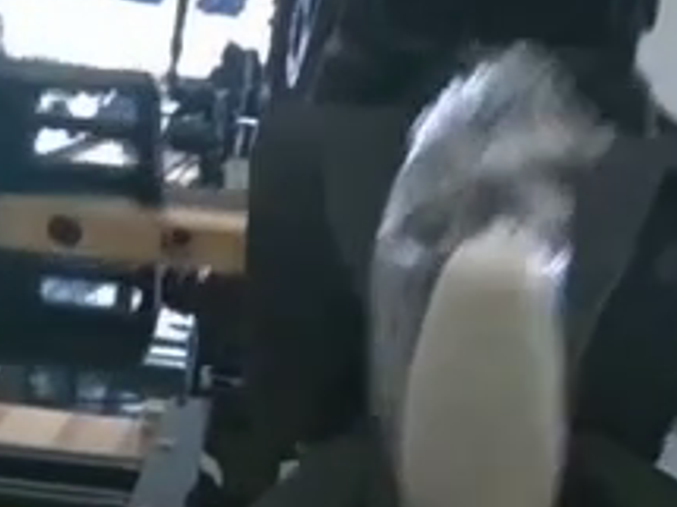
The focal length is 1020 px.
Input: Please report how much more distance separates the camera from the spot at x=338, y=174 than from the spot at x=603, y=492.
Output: 6.5 cm
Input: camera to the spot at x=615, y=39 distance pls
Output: 18.7 cm
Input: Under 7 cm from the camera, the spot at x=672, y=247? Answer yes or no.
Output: No
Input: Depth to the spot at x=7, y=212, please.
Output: 18.1 cm
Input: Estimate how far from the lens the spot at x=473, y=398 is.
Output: 9.2 cm
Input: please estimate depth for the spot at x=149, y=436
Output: 72.5 cm
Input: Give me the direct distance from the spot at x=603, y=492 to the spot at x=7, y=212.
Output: 12.5 cm
